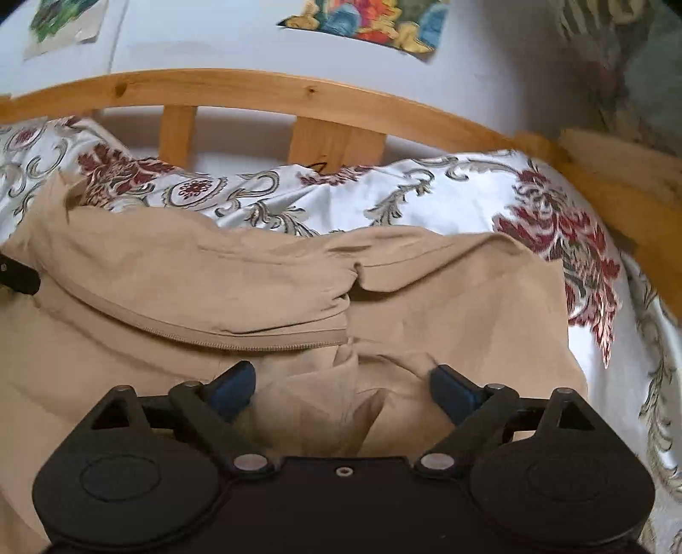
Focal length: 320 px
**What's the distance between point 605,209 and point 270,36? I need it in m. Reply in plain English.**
It's about 0.514 m.

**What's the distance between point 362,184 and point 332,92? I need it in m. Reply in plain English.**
It's about 0.153 m.

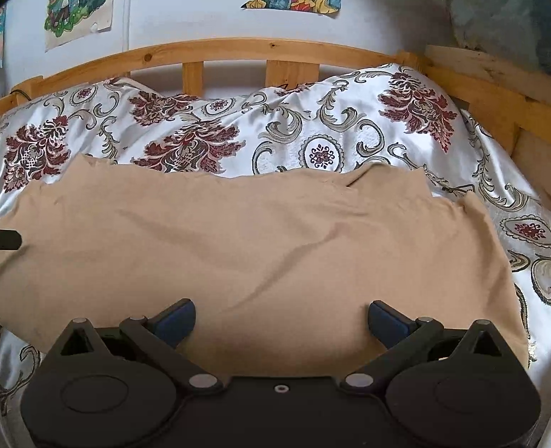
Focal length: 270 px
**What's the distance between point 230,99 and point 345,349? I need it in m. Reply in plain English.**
It's about 0.528 m.

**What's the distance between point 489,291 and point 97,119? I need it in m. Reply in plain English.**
It's about 0.672 m.

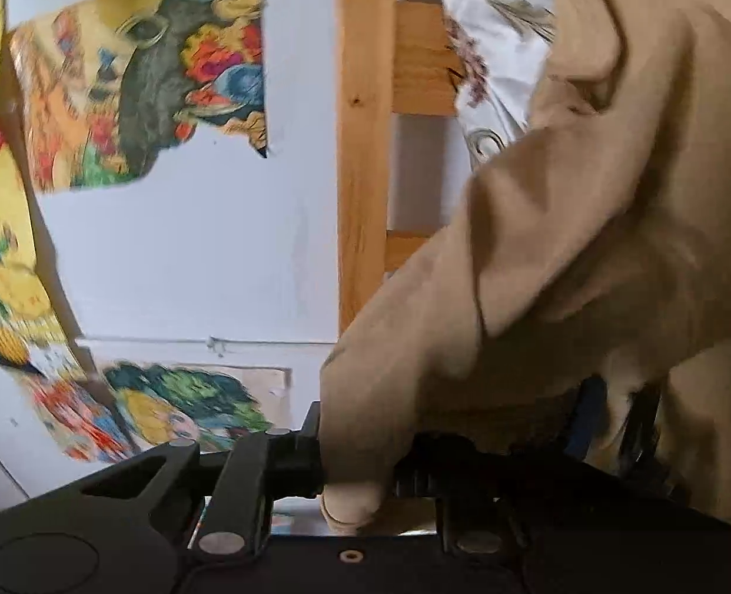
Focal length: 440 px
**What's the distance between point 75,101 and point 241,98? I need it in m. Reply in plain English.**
It's about 0.234 m.

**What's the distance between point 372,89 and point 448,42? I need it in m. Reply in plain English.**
It's about 0.092 m.

